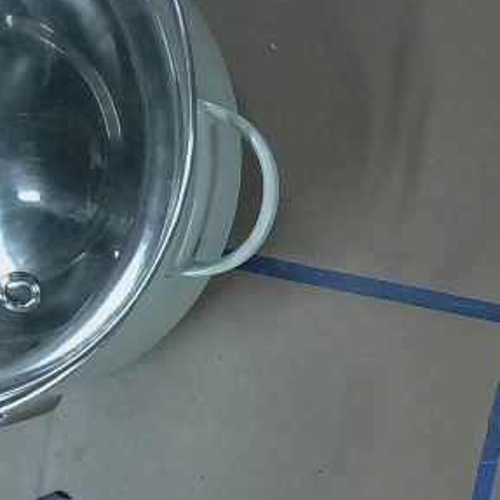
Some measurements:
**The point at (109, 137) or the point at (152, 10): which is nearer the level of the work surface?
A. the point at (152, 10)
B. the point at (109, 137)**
B

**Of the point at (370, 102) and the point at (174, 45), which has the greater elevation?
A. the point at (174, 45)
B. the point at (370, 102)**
A

